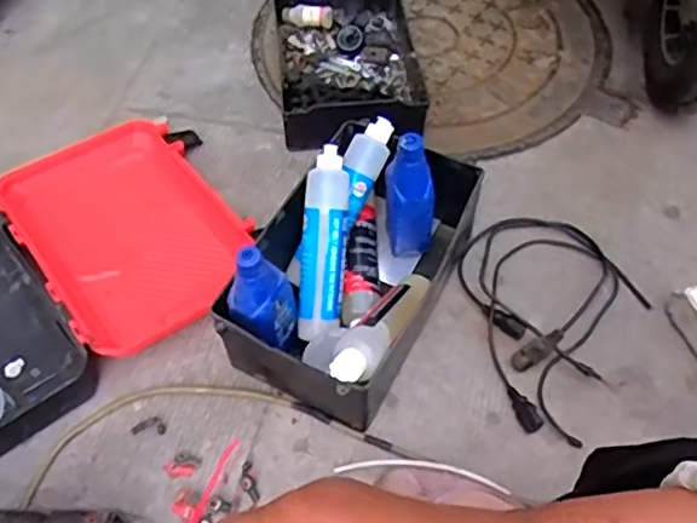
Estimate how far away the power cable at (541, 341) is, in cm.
85.8
